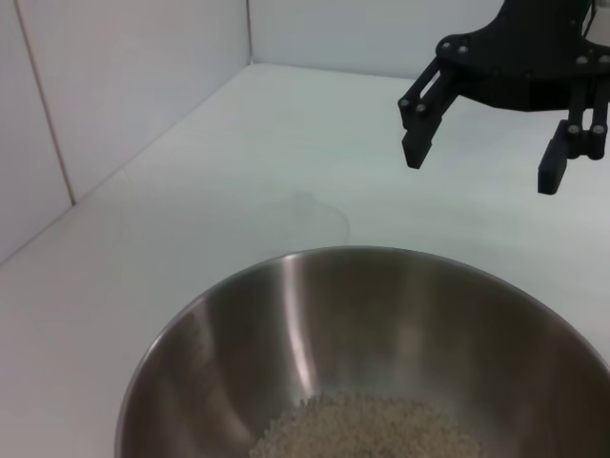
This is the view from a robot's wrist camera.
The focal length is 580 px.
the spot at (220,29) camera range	73.1 cm
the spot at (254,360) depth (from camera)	33.6 cm
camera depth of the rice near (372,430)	34.0 cm
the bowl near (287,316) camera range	34.4 cm
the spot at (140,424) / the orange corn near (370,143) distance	Not visible
